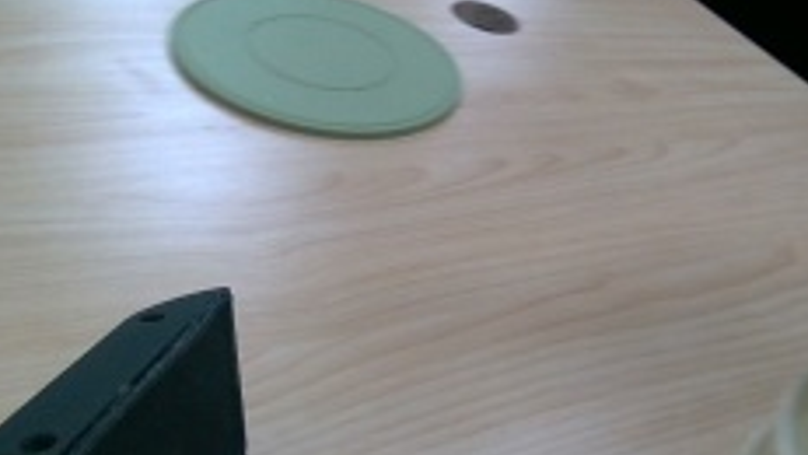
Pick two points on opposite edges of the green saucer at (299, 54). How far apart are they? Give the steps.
Real size ≈ 15.6 cm
Opposite edges: (171, 33), (459, 91)
Size in pixels = √((459 - 171)² + (91 - 33)²) = 294 px
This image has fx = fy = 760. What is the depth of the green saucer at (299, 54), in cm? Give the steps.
Distance from the camera = focal length × real size / size in pixels = 760 × 15.6 / 294 = 40.3 cm
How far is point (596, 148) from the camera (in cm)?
43.9
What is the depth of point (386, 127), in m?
0.388
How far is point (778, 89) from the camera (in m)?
0.579
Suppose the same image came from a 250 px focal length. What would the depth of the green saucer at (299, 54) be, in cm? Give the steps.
Distance from the camera = focal length × real size / size in pixels = 250 × 15.6 / 294 = 13.3 cm
